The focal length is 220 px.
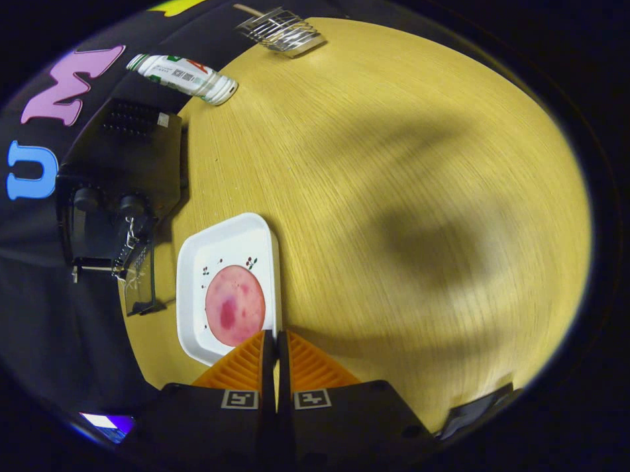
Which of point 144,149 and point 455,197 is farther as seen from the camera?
point 144,149

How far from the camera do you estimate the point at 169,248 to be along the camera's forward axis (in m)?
0.282

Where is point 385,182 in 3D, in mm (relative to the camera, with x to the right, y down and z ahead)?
(52, -44, 147)

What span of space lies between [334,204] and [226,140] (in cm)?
19.3

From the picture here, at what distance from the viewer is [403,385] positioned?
0.377ft

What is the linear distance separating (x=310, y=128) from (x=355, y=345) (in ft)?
0.708

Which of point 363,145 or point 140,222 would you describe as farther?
point 140,222

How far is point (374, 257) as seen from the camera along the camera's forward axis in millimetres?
145

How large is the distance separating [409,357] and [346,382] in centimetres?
6.9

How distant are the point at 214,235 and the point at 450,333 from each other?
234mm

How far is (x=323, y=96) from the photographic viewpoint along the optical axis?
7.11 inches

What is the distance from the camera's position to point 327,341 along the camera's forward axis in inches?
5.90

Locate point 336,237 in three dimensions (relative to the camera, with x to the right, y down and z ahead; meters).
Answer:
(0.016, 0.002, 0.160)

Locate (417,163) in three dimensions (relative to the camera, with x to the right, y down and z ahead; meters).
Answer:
(0.076, -0.060, 0.137)

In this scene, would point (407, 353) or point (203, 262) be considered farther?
point (203, 262)

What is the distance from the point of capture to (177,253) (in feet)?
0.884

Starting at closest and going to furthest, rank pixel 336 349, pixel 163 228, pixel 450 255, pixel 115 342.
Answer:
pixel 450 255 → pixel 336 349 → pixel 163 228 → pixel 115 342

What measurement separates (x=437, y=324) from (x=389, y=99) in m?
0.207

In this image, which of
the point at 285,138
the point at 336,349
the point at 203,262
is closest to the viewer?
the point at 336,349

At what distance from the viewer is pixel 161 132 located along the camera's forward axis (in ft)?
0.826

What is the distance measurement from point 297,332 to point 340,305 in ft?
0.159

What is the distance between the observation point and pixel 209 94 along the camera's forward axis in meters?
0.239

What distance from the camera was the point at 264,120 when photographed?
21.5 cm
